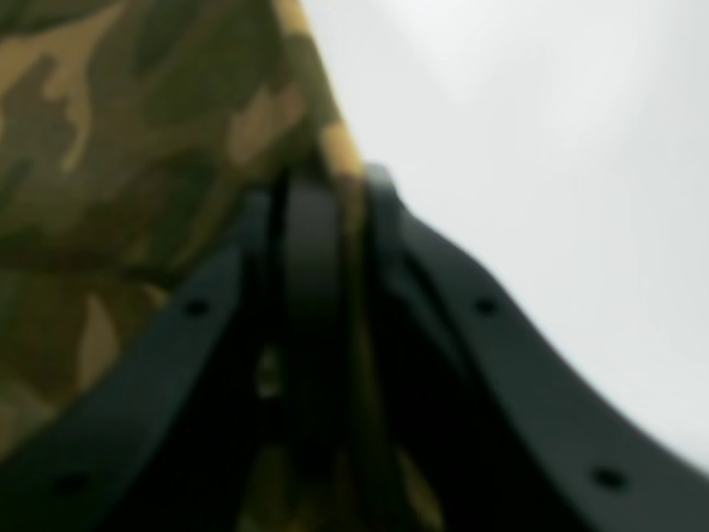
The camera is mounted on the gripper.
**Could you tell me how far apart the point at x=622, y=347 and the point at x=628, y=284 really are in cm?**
1.1 cm.

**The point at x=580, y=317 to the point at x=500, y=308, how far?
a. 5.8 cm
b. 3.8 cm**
b.

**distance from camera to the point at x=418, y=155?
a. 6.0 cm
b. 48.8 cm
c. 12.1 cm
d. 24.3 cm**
c.

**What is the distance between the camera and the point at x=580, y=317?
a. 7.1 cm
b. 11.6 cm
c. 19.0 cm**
b.

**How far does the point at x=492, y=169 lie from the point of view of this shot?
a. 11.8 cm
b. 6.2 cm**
a.

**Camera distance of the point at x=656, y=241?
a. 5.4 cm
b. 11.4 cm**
b.

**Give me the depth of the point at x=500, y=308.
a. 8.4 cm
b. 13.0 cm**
a.

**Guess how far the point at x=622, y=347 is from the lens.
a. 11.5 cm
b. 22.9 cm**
a.

